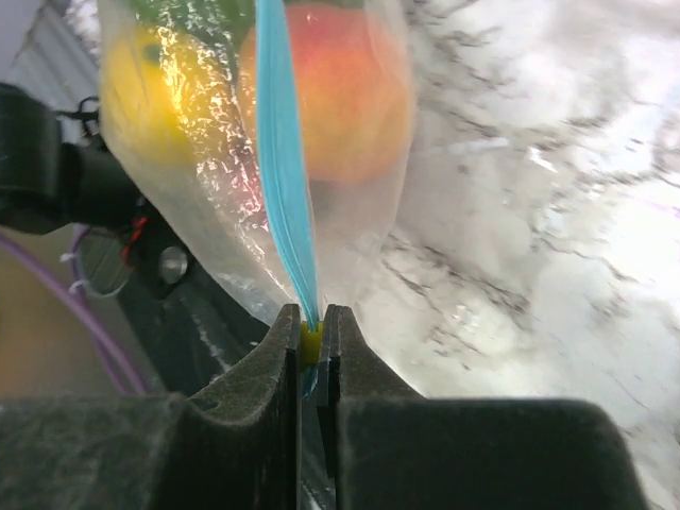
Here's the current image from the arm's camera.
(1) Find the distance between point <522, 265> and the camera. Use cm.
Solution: 24.1 cm
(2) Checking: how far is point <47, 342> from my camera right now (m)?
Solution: 0.461 m
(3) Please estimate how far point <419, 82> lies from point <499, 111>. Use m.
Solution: 0.053 m
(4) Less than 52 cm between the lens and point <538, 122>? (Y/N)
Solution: Y
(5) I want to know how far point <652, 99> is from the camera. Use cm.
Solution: 21.6 cm
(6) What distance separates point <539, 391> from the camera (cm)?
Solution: 23.3 cm
